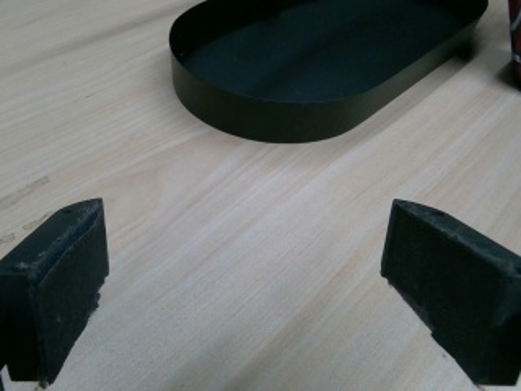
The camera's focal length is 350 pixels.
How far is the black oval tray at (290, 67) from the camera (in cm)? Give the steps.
Physical size ≈ 18.4 cm
Opposite edges: (173, 71), (429, 71)
Size in the image = 429 - 173 = 256 px
Depth = focal length * physical size / size in the image = 350 * 18.4 / 256 = 25.2 cm
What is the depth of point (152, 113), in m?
0.236
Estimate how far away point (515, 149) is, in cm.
21.4
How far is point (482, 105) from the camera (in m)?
0.243
